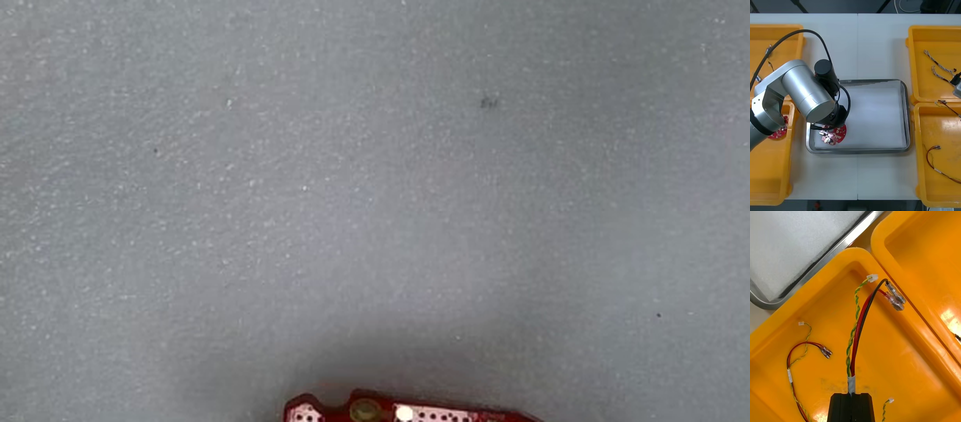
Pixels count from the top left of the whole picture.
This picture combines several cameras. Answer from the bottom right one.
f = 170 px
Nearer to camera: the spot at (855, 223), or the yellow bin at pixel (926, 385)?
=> spot at (855, 223)
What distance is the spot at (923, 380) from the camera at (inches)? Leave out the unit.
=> 11.6
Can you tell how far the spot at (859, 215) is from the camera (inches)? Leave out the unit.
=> 9.5
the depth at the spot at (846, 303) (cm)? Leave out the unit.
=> 26.7
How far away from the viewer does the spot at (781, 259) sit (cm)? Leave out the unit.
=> 24.9
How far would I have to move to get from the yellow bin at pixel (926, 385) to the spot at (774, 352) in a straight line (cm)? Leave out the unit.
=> 25.9
